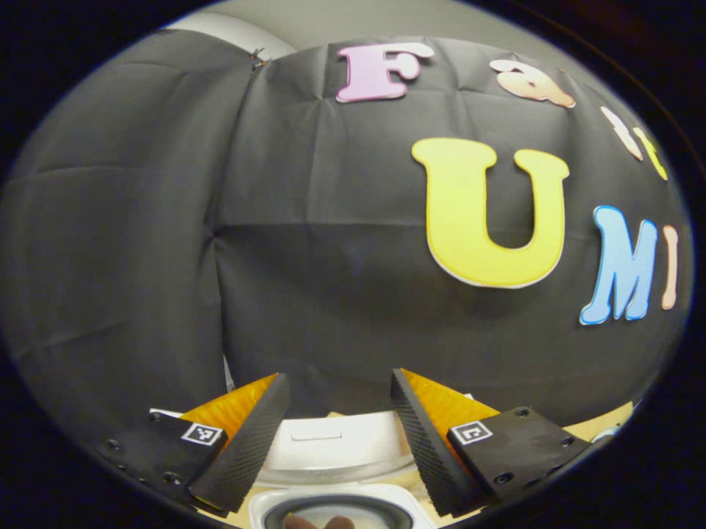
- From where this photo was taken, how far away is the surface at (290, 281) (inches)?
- The surface at (290, 281) sits about 22.2 inches away.
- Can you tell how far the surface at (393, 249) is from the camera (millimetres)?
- That's 481 millimetres.
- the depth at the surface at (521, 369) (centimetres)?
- I'd say 40.6 centimetres.
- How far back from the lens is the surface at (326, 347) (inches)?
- That's 21.8 inches.
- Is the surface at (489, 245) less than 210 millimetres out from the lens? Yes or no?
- No.
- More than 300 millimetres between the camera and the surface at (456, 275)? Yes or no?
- Yes.
